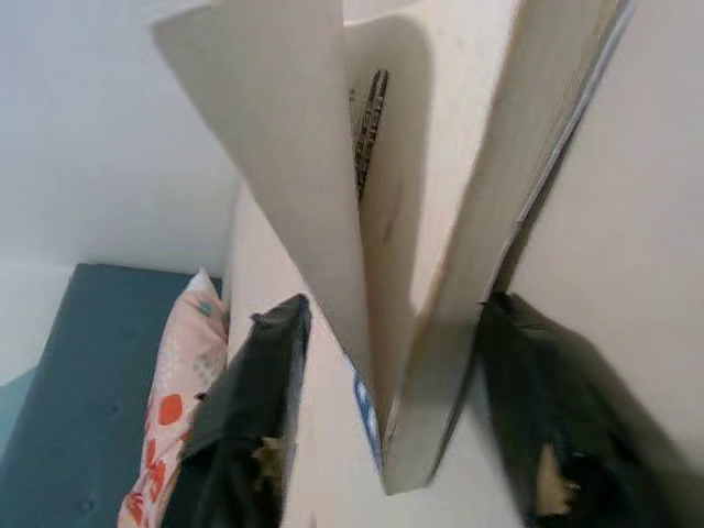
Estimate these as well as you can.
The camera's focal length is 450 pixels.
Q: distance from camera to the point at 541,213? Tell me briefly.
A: Maybe 8.7 cm.
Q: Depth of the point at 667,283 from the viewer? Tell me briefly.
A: 6.7 cm, roughly.
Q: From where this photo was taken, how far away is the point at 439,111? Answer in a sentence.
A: I'd estimate 9.5 cm.
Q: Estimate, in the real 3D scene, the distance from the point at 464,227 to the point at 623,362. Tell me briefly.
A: Around 3.5 cm.
